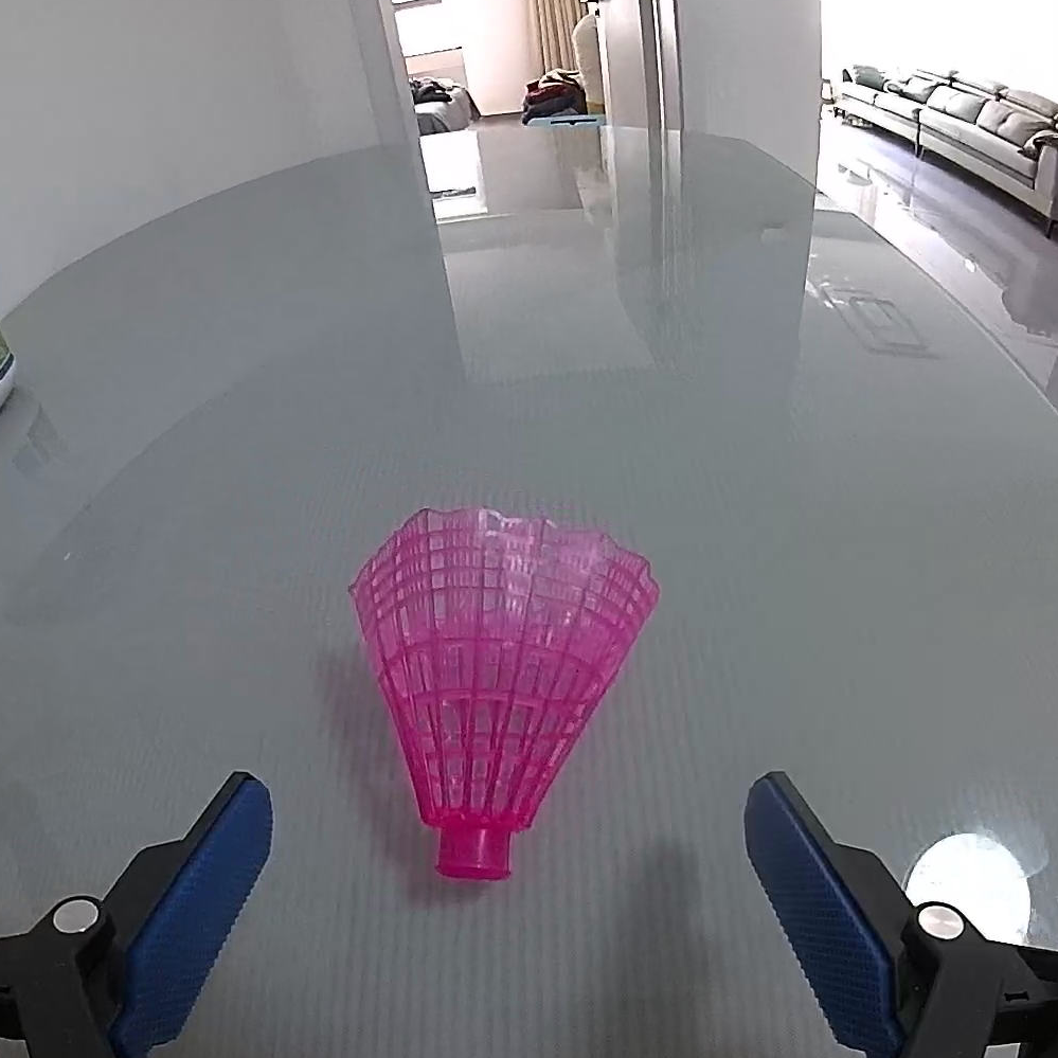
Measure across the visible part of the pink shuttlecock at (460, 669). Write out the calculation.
Actual size ~ 5.4 cm
Edge pixels: (357, 613), (580, 735)
Apparent size = sqrt((580 - 357)**2 + (735 - 613)**2) = 254 px
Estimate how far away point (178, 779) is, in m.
0.151
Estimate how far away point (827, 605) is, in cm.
16.0
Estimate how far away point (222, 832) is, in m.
0.095
